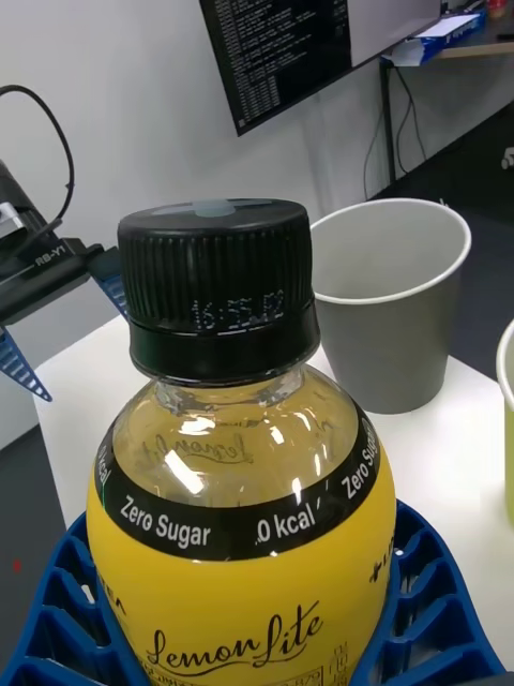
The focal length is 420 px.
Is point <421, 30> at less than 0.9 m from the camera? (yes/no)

no

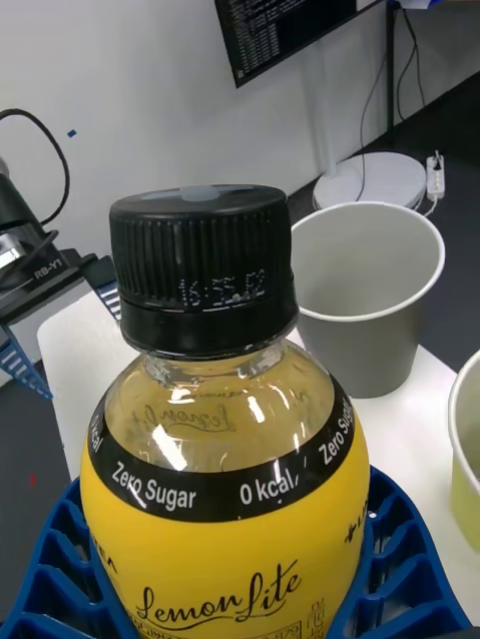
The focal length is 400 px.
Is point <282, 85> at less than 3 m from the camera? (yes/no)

yes

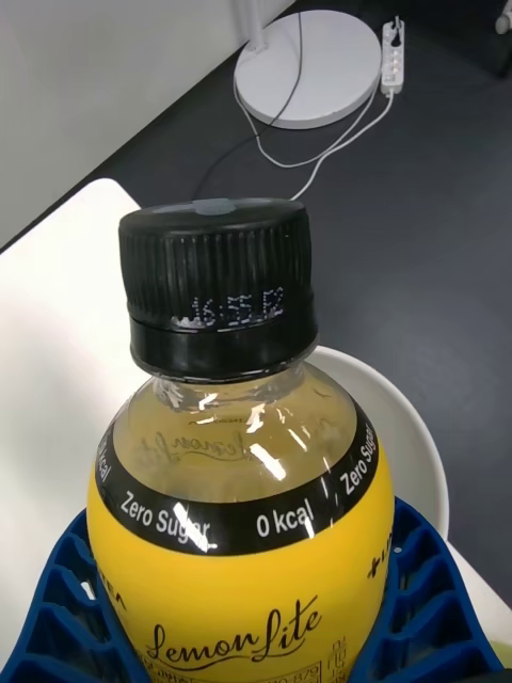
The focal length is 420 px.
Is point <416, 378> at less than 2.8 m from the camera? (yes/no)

yes

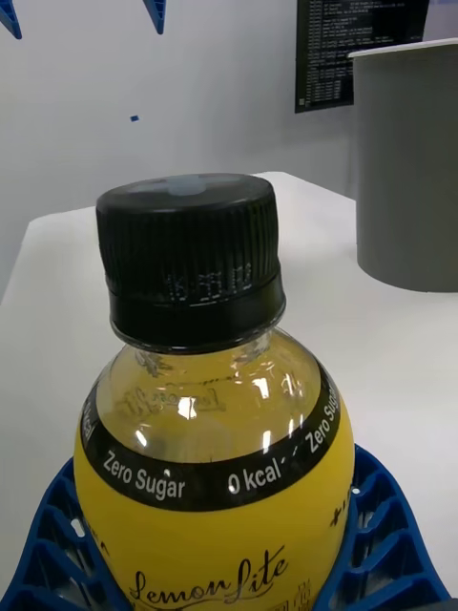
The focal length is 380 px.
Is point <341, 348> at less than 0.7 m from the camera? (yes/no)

yes

